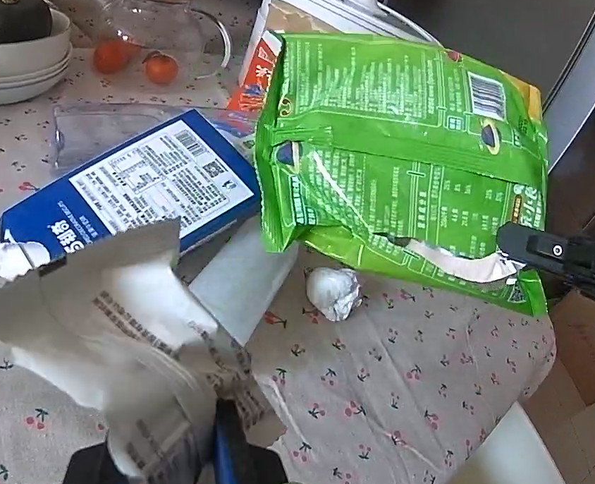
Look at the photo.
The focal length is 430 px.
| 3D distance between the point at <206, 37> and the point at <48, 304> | 45.8 centimeters |
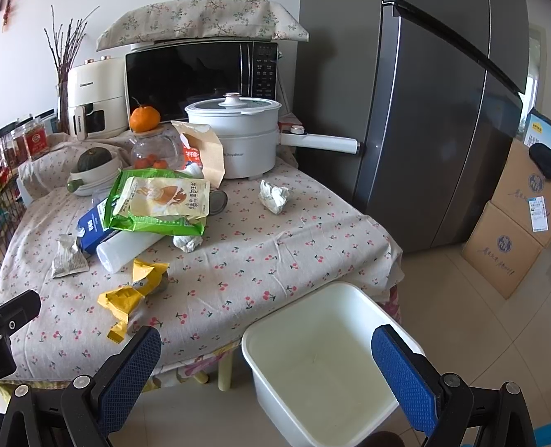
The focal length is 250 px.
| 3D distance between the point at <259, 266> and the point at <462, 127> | 74.1 centimeters |
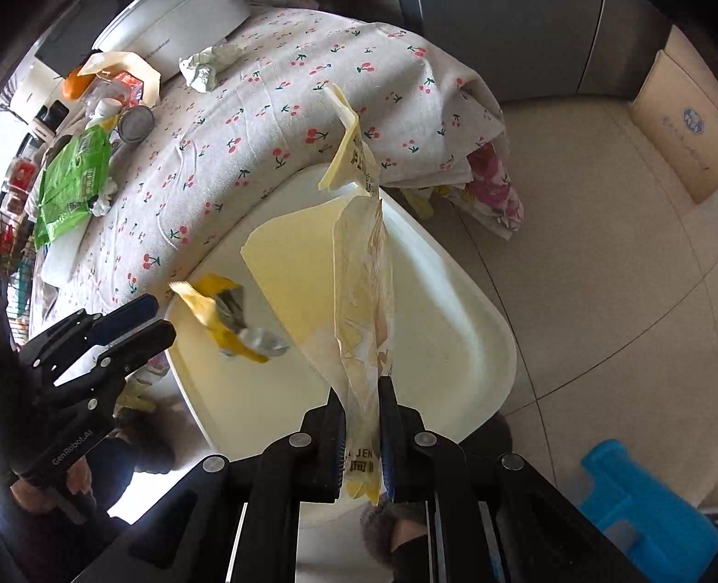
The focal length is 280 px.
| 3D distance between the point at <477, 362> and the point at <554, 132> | 59.2 centimeters |
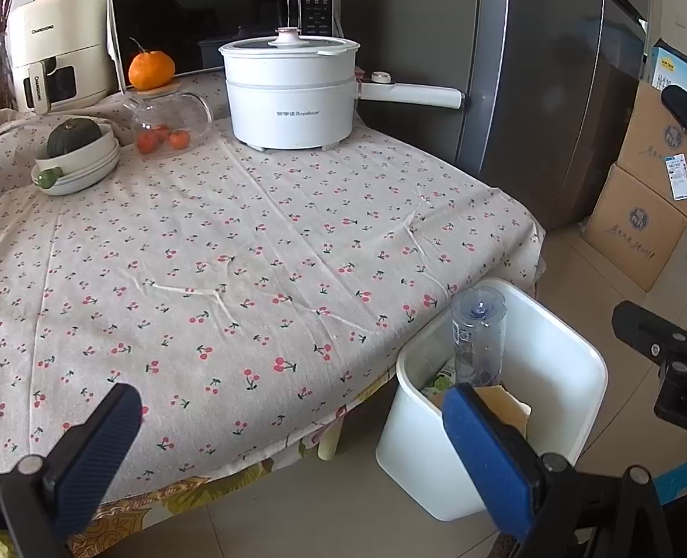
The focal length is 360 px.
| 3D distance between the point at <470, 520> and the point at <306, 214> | 51.5 centimeters |
